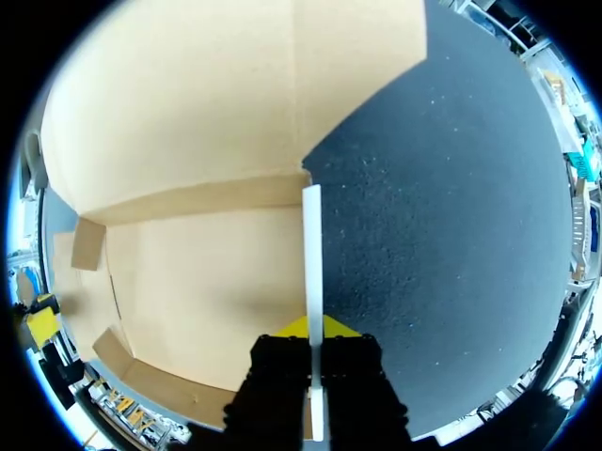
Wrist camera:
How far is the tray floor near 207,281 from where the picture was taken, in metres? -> approx. 0.104m
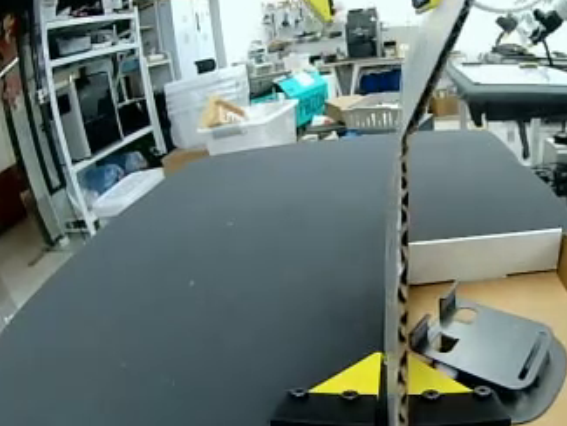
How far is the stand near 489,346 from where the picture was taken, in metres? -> approx. 0.179m
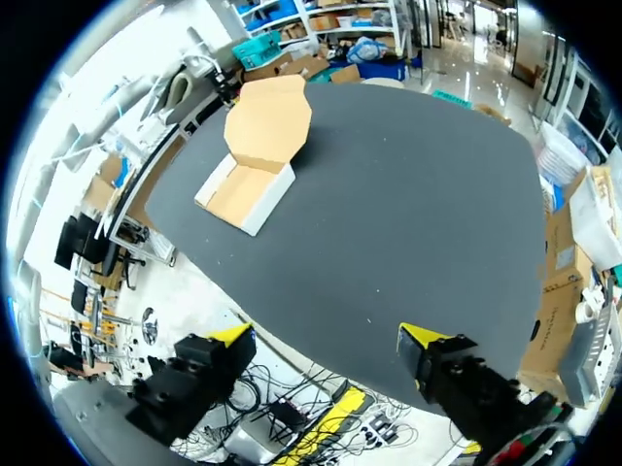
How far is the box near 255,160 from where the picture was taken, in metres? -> approx. 0.399m
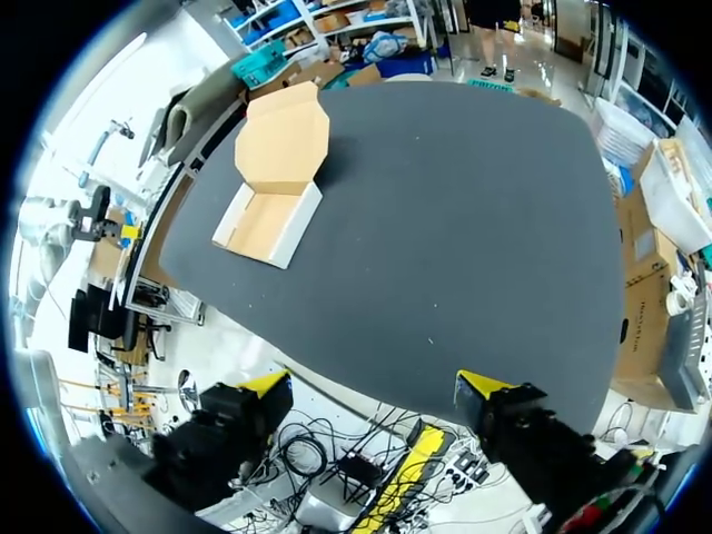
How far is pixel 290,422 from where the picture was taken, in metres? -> approx. 0.931m
